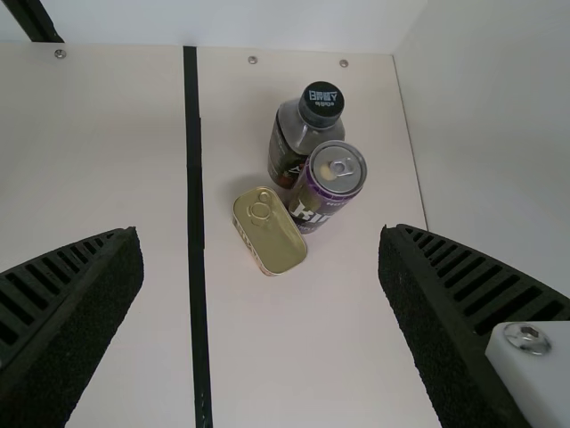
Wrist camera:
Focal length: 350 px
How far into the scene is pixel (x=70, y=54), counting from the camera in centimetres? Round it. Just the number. 46
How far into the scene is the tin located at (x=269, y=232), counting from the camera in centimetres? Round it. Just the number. 40
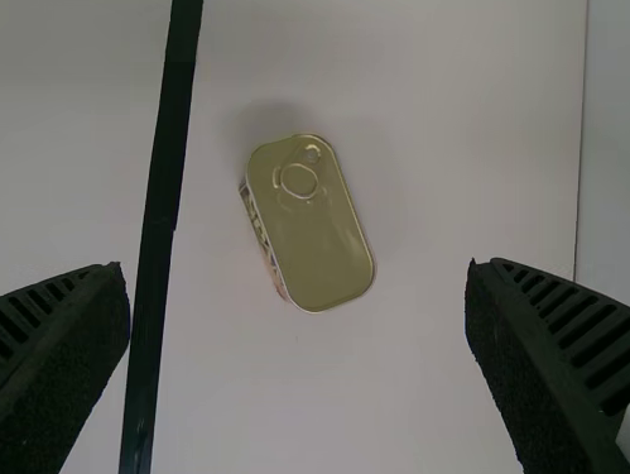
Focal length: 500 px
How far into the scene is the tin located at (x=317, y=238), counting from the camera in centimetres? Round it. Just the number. 28
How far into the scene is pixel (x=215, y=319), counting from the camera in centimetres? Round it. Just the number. 31
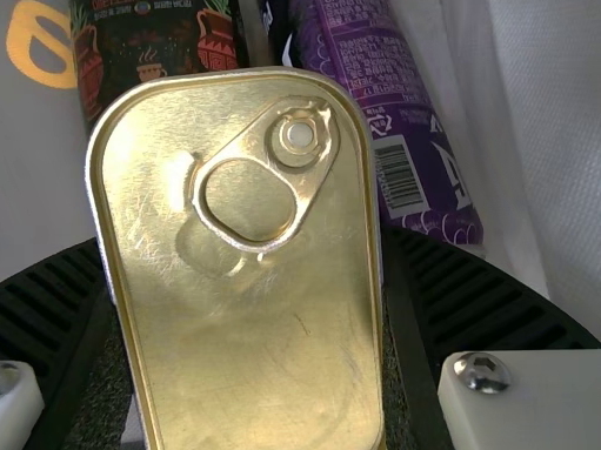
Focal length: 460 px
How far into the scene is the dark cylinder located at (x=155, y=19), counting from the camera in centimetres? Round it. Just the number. 16
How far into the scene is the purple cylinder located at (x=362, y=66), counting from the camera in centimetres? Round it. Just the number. 17
